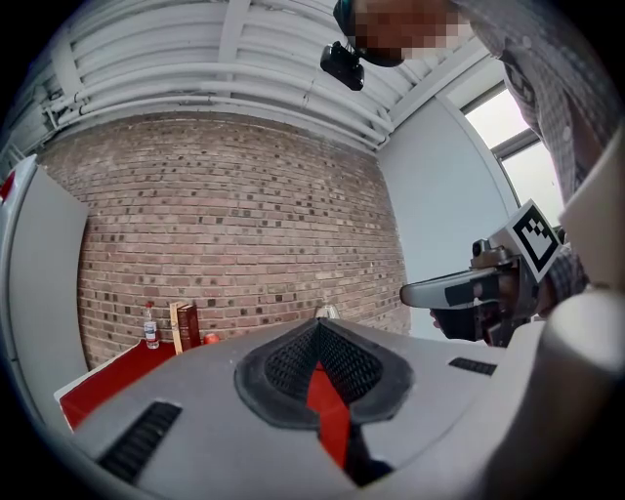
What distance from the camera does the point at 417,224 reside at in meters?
1.316

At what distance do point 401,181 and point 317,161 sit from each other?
3.192 ft

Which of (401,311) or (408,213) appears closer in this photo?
(401,311)

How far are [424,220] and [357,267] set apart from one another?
2.802 feet

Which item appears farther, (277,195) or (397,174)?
(397,174)

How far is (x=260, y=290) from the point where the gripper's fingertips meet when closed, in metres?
0.778

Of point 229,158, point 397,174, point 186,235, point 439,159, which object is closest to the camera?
point 186,235

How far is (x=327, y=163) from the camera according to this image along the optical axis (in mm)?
1258

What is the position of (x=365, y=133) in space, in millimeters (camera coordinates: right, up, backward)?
(533, 1202, -1278)

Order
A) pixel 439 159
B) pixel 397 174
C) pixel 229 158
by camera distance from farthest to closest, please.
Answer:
pixel 397 174
pixel 439 159
pixel 229 158

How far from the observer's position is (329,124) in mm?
1200

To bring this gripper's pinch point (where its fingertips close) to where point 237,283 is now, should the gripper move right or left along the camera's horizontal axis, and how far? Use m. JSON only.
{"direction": "left", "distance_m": 0.432}

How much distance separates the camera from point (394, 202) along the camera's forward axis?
1.551 meters

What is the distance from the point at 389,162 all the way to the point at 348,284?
1.558 m

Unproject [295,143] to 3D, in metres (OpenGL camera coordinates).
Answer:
(-0.173, 0.934, -1.151)

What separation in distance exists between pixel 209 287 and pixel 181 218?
17.09 inches

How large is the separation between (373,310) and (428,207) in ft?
3.597

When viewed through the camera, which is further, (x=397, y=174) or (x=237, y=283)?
(x=397, y=174)

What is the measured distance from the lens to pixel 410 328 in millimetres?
1291

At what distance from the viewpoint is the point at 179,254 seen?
636mm

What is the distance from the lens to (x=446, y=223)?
3.447 ft

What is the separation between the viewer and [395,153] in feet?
4.806

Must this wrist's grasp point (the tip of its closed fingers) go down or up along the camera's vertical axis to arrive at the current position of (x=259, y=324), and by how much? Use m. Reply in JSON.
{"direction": "down", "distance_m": 0.379}

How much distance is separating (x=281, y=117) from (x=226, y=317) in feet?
5.560

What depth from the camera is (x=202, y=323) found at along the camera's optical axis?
0.618 meters

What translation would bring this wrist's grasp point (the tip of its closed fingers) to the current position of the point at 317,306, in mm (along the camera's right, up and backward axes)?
(12, -328, -814)

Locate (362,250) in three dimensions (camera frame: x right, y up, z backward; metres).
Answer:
(0.399, -0.023, -1.197)
